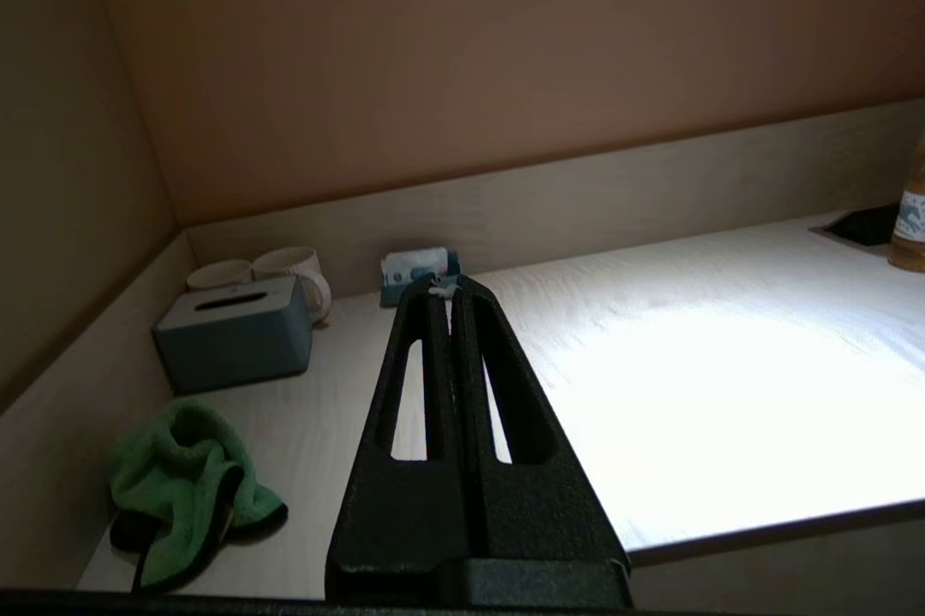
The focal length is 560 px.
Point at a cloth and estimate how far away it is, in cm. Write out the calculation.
Location: (183, 478)
Edges: (110, 536), (247, 448)
Span in the image = sqrt((247 - 110)^2 + (536 - 448)^2) = 163 px
Physical span: about 13.7 cm
Depth = focal length * physical span / span in the image = 560 * 13.7 / 163 = 47.1 cm
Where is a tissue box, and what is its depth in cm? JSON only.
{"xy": [235, 334], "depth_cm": 62.9}
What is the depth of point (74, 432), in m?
0.459
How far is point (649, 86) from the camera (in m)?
0.763
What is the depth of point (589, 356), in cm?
60.2
